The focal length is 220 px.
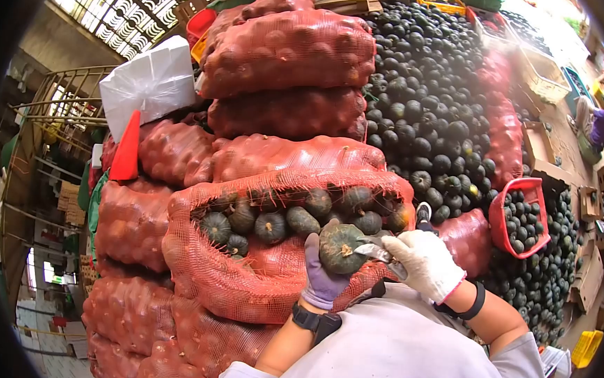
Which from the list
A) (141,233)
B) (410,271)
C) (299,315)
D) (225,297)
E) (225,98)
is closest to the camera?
(410,271)

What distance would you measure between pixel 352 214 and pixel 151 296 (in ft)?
2.813

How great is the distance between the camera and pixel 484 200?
96.7 centimetres

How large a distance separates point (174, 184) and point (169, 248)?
0.615m

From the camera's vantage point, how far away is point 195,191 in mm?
566

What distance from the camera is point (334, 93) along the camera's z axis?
0.803 metres

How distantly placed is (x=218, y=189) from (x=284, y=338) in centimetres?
42.1

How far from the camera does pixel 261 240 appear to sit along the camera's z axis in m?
0.650

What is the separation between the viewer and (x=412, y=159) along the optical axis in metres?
1.082

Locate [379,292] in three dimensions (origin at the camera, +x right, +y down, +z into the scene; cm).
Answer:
(16.1, 21.7, 39.0)

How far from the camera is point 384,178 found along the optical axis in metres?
0.590

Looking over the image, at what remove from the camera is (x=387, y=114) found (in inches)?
45.33

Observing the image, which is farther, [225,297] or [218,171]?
[218,171]

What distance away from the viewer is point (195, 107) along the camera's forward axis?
4.888 feet

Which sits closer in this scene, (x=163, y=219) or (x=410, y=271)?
(x=410, y=271)

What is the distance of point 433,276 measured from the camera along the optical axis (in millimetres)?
276

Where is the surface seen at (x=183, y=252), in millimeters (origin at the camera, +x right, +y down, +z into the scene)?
(-319, 167, 493)

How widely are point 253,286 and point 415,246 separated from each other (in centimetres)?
41.5

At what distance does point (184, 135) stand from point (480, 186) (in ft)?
5.608

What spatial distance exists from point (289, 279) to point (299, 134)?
2.044 feet

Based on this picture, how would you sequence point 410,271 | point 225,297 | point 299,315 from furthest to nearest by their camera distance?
point 225,297, point 299,315, point 410,271

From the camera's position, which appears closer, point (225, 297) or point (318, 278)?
point (318, 278)

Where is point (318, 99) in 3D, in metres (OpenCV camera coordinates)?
(0.063, -0.359, 0.806)
